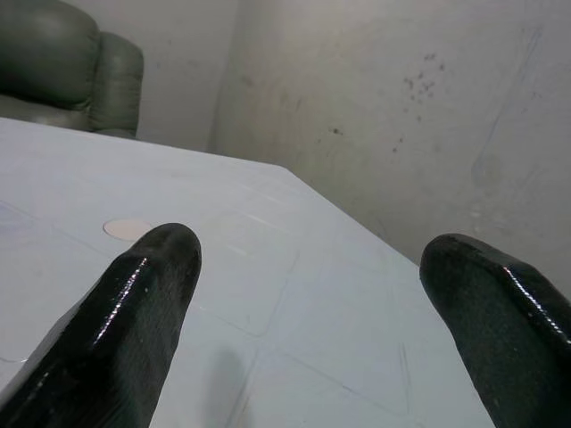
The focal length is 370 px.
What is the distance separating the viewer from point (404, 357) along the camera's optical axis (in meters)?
0.307

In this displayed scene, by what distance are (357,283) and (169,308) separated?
0.359m

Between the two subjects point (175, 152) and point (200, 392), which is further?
point (175, 152)

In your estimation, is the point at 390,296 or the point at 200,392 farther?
the point at 390,296

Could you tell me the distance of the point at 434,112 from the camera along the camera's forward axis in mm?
697

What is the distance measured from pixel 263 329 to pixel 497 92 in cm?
55.5

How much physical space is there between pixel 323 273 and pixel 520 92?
0.439 meters

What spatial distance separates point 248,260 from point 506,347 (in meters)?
0.331

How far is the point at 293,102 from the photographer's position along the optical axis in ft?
3.571

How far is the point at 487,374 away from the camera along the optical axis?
0.247ft

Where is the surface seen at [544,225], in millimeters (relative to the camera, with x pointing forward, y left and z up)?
(512, -362, -19)

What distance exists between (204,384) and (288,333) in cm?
8.7

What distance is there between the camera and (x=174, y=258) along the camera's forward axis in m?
0.083

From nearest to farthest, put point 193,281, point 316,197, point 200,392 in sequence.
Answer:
point 193,281
point 200,392
point 316,197

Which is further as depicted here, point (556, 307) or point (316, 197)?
point (316, 197)

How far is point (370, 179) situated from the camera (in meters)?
0.814

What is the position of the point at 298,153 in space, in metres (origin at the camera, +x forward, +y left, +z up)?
(1.035, -0.026, 0.166)

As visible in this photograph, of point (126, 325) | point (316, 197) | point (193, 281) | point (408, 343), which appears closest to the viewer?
point (126, 325)

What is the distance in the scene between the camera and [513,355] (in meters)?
0.068

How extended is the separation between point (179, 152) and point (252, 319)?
1.785 ft

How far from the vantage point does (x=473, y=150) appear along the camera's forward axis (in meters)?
0.615

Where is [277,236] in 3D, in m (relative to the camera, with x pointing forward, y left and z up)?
(0.474, 0.016, -0.032)

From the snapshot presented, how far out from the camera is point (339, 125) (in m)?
0.902
